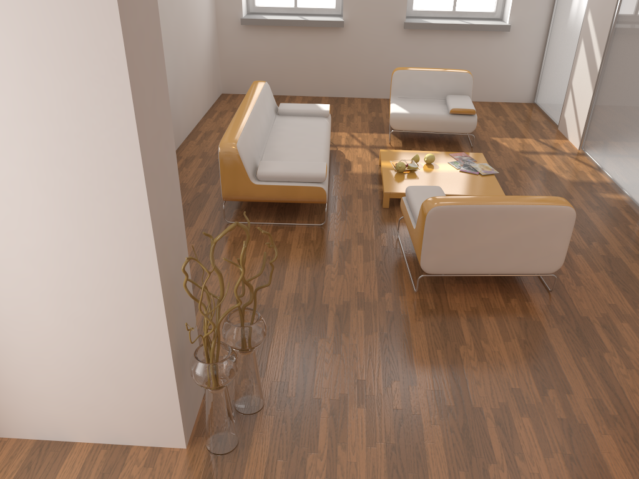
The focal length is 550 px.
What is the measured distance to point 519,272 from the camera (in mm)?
3492

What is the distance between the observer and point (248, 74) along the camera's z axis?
24.8 ft

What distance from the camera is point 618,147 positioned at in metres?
5.12

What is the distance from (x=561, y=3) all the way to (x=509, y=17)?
2.00 feet

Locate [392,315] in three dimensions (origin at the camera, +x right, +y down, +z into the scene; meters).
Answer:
(0.45, 0.46, 3.39)

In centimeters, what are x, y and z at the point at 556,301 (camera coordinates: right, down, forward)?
(152, 40, 354)

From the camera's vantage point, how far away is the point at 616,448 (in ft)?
8.35

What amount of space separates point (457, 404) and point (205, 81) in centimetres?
535

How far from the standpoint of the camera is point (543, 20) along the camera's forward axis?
23.0 ft

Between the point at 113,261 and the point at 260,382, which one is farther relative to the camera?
the point at 260,382

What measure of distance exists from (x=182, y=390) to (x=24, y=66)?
142 centimetres

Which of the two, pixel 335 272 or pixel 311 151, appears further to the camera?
pixel 311 151

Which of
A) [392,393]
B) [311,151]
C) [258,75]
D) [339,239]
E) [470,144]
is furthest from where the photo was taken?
[258,75]

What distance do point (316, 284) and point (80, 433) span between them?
66.1 inches

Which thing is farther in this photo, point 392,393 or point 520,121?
point 520,121

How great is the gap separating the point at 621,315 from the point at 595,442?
114 centimetres

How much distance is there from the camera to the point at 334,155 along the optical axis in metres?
5.72

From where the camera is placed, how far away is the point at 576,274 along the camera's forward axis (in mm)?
3825

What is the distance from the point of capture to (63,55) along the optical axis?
5.47 ft

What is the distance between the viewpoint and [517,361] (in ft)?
10.00

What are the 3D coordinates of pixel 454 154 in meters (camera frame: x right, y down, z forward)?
(1.30, -0.82, 5.34)

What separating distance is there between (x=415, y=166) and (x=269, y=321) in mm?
2287

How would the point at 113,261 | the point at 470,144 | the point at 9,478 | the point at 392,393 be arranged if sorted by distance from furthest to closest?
the point at 470,144 → the point at 392,393 → the point at 9,478 → the point at 113,261
